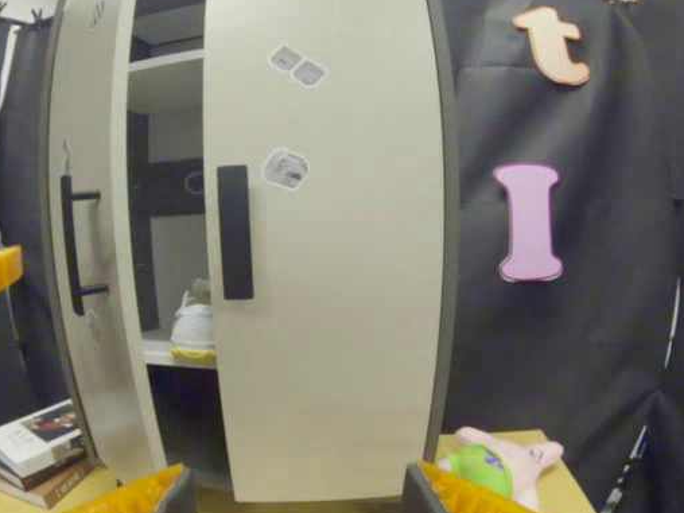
Do you have the white shoe in sight? Yes.
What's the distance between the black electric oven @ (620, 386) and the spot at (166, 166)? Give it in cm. No black electric oven in view, so I can't say.
